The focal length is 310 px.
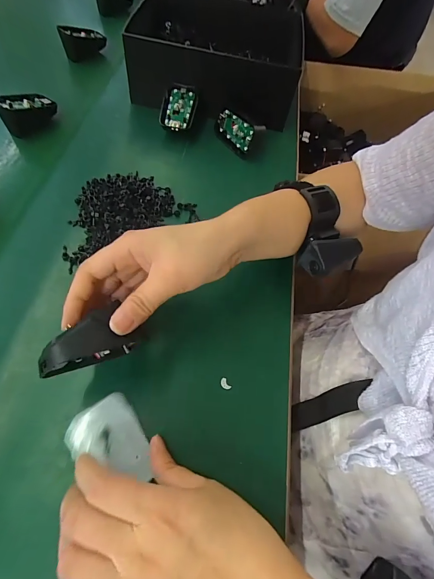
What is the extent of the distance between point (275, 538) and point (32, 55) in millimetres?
1324

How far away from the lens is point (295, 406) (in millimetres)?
316

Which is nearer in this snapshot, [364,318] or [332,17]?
[364,318]

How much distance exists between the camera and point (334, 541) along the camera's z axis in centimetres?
26.5

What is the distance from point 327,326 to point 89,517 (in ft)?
0.954

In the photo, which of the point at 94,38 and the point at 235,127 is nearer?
the point at 235,127

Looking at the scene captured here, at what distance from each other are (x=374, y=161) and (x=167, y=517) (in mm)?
322

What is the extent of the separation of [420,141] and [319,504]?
31.5 centimetres

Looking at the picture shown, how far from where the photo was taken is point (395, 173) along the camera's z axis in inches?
10.59

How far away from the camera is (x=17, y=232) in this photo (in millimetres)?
343

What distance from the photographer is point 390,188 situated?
0.917 feet

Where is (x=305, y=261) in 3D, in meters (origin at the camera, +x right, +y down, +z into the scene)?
(0.082, -0.027, 0.285)

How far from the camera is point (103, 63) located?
0.515 meters

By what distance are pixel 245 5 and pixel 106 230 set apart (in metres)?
0.453

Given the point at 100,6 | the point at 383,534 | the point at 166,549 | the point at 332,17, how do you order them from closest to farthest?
the point at 166,549 < the point at 383,534 < the point at 100,6 < the point at 332,17

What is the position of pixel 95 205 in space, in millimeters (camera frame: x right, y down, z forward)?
(-134, -93, 342)

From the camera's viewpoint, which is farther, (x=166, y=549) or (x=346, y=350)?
(x=346, y=350)

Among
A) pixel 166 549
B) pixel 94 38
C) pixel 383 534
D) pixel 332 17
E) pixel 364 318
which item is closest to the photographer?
pixel 166 549

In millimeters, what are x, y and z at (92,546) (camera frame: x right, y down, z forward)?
(-67, 138, 171)

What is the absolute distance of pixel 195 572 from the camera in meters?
0.168

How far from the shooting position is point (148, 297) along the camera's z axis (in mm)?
226

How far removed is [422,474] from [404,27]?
3.007 feet

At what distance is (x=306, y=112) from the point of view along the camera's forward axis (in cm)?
81.3
